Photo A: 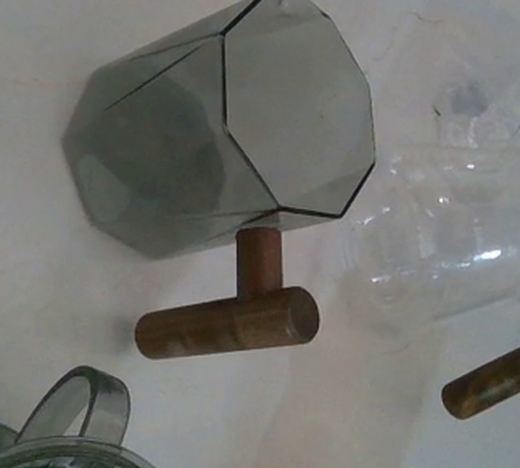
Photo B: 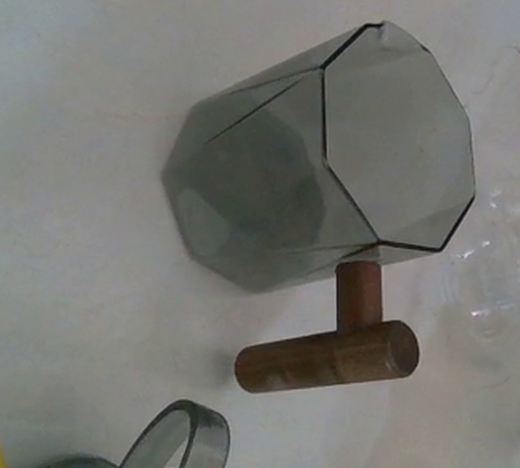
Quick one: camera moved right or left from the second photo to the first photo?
right
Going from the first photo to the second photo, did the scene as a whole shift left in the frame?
no
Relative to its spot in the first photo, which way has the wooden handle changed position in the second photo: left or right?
right
